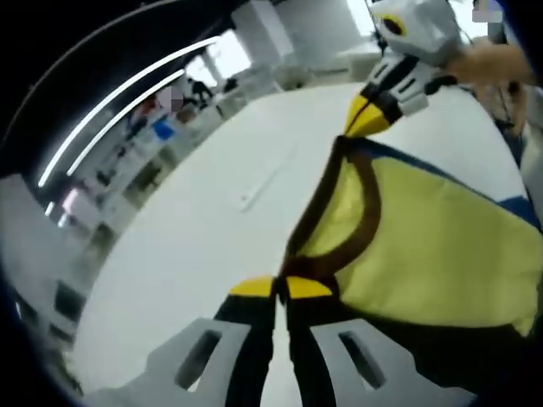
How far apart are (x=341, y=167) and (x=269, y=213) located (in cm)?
17.9

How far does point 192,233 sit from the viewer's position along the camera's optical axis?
0.380m

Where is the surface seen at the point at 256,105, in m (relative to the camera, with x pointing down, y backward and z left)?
(-0.526, -0.893, 0.085)

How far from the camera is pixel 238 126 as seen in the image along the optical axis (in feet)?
2.470

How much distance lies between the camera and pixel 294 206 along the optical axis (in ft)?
1.008

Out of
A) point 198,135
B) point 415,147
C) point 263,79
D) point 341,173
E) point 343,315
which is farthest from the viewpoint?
point 263,79

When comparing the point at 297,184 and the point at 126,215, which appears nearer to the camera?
the point at 297,184

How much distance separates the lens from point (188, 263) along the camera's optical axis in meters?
0.323

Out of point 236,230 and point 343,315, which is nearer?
point 343,315

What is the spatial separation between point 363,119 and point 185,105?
15.011 ft

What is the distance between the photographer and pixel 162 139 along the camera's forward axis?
1.821 metres

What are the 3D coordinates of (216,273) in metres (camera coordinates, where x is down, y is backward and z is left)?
(0.116, -0.281, 0.092)

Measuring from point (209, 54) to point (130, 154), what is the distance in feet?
14.162

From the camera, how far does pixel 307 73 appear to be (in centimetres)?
270.5

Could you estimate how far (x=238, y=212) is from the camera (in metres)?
0.361

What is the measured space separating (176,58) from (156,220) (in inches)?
220.95

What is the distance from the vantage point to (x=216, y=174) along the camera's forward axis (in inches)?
20.42

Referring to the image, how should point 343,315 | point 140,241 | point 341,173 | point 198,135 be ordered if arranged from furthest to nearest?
point 198,135
point 140,241
point 341,173
point 343,315

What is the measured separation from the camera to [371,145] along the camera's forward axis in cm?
17.8

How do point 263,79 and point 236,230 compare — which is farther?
point 263,79

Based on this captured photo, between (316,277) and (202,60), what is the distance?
5986 millimetres

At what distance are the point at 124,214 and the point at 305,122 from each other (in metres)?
2.019

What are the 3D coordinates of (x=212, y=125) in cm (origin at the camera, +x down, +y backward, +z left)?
(-96.1, -206.2, 74.3)
